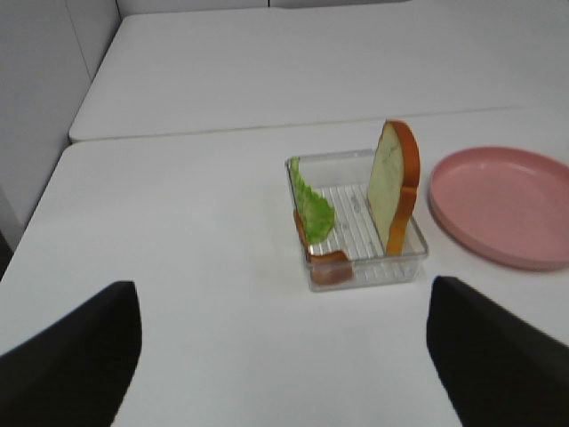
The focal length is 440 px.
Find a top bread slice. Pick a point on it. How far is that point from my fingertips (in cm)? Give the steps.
Where the fingertips would meet: at (282, 309), depth ≈ 12.1 cm
Top bread slice: at (396, 171), depth ≈ 47.9 cm
Ahead = object depth − fingertip depth = 47.9 − 12.1 = 35.8 cm
Right of the fingertips ≈ 12.3 cm
Down from the fingertips ≈ -5.7 cm
Distance = √(ahead² + right² + down²) = √(35.8² + 12.3² + (-5.7)²) = 38.3 cm
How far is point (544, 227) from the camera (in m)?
0.550
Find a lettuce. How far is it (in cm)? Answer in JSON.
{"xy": [316, 213], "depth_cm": 56.9}
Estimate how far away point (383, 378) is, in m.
0.411
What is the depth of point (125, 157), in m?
0.677
